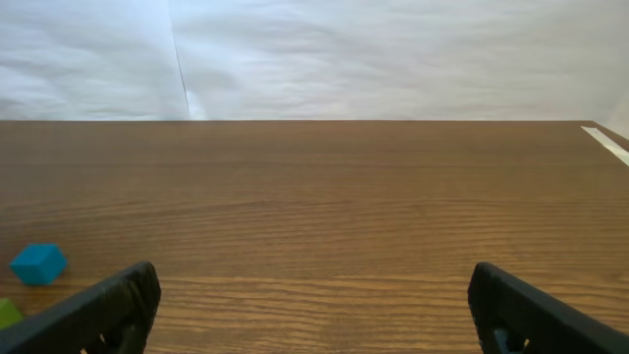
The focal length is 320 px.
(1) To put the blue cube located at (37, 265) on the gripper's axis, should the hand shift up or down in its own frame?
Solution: Down.
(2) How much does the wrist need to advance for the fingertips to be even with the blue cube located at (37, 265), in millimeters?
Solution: ~143 millimeters.
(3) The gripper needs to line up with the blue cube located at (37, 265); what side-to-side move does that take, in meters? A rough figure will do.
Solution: Left 0.25 meters.
